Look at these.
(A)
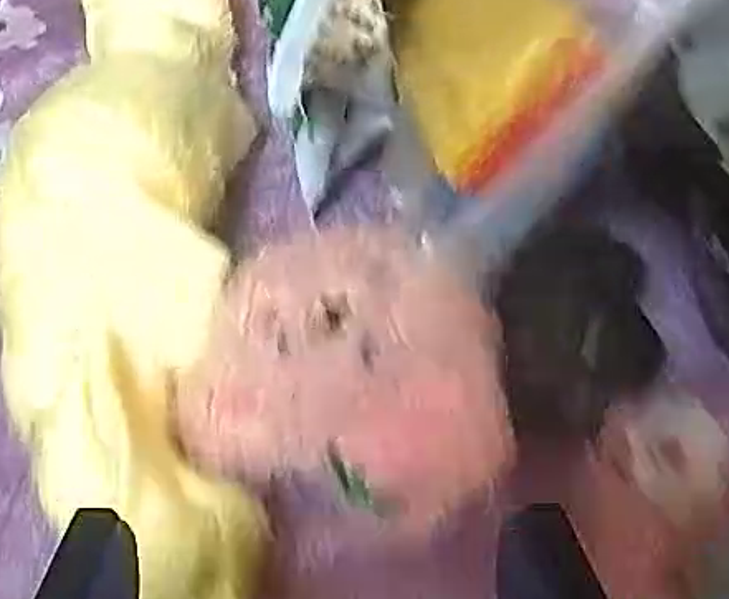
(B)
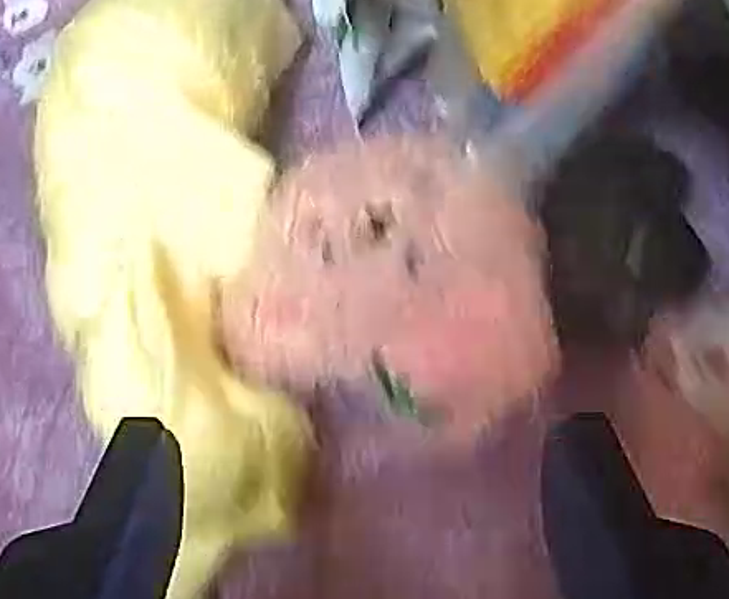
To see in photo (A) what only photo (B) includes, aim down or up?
down
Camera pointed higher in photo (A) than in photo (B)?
yes
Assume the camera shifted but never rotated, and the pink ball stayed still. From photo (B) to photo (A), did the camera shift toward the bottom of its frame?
no
